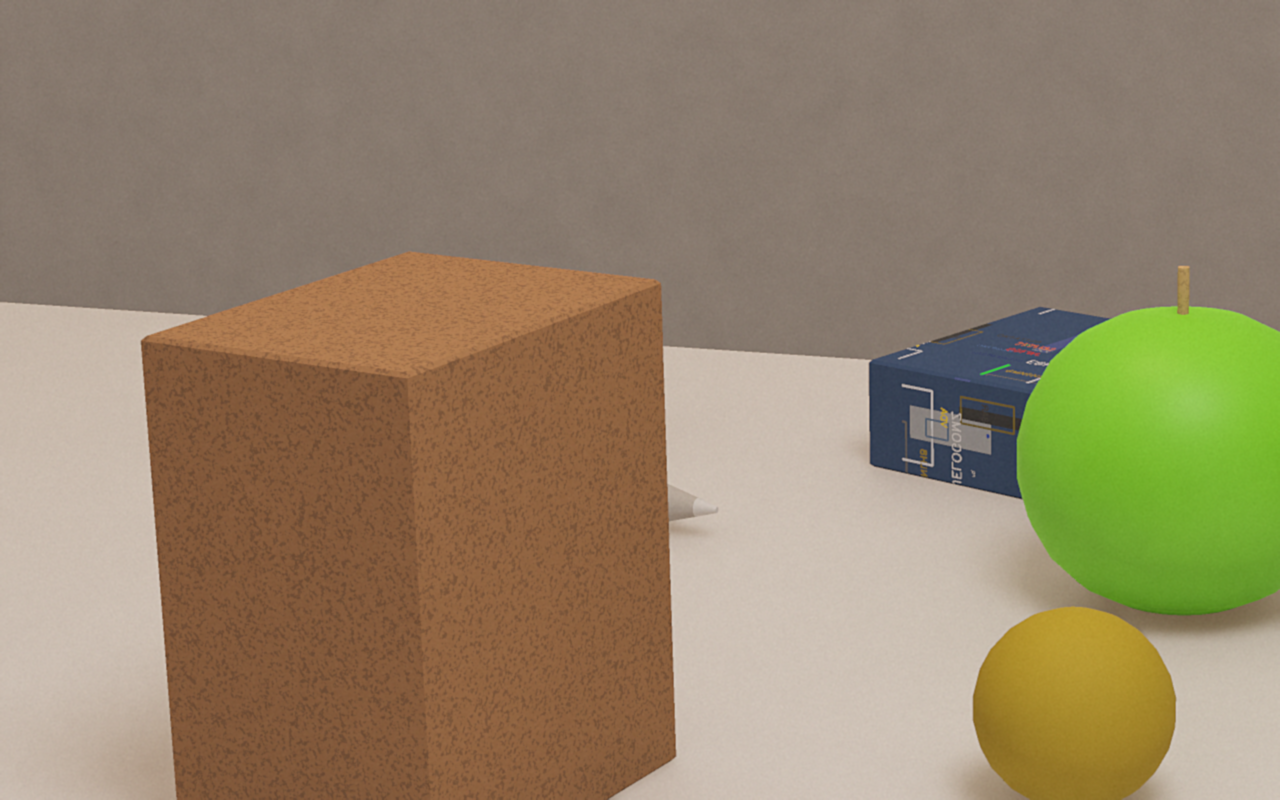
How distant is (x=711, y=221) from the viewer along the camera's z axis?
398.2 centimetres

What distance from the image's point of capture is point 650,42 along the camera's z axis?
12.972 ft

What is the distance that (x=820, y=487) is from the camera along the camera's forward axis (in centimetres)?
75.9

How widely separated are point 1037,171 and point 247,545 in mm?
3311

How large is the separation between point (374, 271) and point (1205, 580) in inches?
7.41

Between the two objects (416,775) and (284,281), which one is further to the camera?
(284,281)

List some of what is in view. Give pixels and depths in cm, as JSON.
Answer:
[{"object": "ball", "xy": [1074, 706], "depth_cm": 53.7}]

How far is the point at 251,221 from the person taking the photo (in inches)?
168.56

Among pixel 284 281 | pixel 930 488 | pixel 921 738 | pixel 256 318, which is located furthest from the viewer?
pixel 284 281

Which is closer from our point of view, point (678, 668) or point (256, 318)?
point (256, 318)

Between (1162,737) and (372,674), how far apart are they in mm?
142

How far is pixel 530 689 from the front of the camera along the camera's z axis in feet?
1.777

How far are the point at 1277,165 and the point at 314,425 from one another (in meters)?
3.254

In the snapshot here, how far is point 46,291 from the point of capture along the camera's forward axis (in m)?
4.462

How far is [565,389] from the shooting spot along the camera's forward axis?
21.25 inches

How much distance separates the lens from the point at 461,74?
408.2 cm

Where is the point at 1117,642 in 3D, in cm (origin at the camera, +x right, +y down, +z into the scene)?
(8.6, 4.3, 54.4)

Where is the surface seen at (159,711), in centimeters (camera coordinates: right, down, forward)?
(-9.8, 6.4, 62.2)
